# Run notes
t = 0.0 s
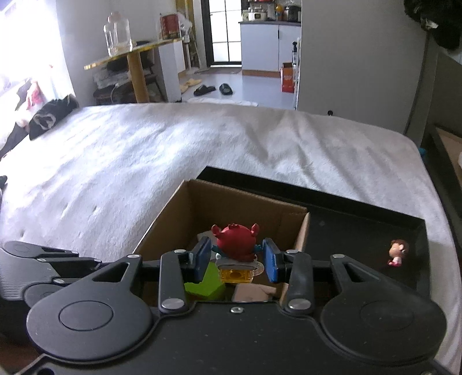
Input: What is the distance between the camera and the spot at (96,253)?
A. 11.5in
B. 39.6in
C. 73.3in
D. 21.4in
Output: A
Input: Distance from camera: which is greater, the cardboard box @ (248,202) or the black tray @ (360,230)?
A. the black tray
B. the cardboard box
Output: A
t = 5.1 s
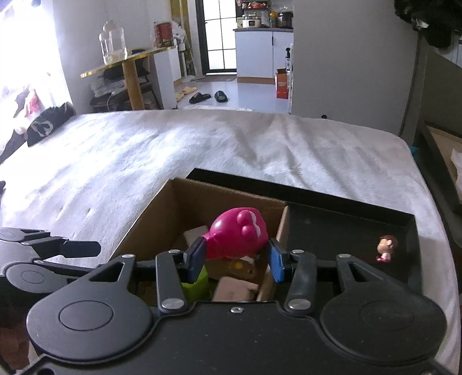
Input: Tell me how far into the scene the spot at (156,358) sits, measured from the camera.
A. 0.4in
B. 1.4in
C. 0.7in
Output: B
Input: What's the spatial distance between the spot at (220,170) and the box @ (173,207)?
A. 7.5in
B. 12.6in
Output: A
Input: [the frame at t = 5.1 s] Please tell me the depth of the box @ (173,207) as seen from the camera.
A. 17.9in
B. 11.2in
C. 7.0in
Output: B
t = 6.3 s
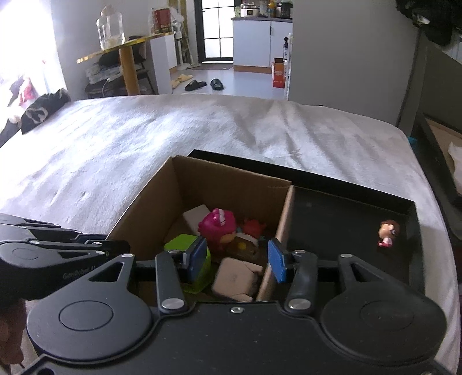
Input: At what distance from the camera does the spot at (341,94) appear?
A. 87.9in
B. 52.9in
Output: B
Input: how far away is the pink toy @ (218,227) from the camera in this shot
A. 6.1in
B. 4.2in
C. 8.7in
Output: C
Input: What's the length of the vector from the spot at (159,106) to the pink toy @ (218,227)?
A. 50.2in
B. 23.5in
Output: B
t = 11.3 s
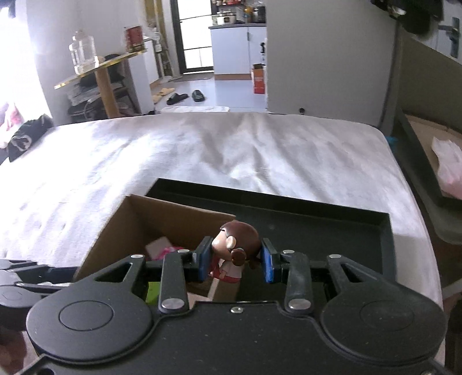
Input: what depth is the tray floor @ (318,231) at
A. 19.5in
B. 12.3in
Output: B
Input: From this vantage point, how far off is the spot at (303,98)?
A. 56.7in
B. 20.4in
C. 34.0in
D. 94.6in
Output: A
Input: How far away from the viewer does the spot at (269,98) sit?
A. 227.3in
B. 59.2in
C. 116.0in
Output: B
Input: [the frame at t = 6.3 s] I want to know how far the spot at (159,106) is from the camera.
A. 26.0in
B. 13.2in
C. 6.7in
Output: A
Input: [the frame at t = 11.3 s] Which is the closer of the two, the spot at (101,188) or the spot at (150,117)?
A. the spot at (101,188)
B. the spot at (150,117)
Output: A
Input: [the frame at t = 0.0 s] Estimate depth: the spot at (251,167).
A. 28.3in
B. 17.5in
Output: B
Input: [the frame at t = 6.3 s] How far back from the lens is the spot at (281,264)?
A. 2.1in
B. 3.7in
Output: B
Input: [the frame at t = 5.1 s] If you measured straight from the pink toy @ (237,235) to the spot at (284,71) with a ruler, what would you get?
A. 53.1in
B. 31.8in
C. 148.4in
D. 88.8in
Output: D
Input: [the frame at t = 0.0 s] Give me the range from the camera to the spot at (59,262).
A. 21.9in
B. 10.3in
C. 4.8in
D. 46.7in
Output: C
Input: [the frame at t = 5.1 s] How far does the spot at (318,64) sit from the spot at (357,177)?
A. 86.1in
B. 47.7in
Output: B
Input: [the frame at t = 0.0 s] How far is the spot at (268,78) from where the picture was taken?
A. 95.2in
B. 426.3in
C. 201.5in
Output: A
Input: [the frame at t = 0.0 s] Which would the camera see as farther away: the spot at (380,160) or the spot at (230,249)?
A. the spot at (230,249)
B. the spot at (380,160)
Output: B
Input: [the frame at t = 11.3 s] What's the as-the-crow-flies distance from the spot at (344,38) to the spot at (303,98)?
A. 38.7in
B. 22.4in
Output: B
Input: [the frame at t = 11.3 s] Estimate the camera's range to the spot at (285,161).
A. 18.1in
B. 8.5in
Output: A
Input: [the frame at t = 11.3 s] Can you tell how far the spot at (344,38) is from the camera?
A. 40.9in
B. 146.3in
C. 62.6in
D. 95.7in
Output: A
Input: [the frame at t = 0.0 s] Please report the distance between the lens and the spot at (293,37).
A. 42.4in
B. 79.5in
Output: B
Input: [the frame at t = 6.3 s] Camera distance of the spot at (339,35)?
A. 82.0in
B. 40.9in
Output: B
